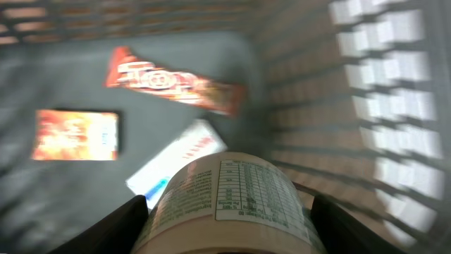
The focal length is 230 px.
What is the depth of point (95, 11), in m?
0.215
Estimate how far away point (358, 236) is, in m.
0.060
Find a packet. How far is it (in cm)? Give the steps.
Pixel: (77, 134)
Endpoints: (74, 159), (75, 111)
Size in the image = √((75 − 74)² + (159 − 111)²) = 48 px
Physical size ≈ 5.1 cm
Distance from the camera = focal length × physical size / size in the image = 230 × 5.1 / 48 = 24.4 cm
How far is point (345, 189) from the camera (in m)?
0.257
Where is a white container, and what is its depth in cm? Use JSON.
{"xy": [229, 209], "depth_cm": 6.7}
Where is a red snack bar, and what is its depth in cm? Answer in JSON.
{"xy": [135, 74], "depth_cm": 27.5}
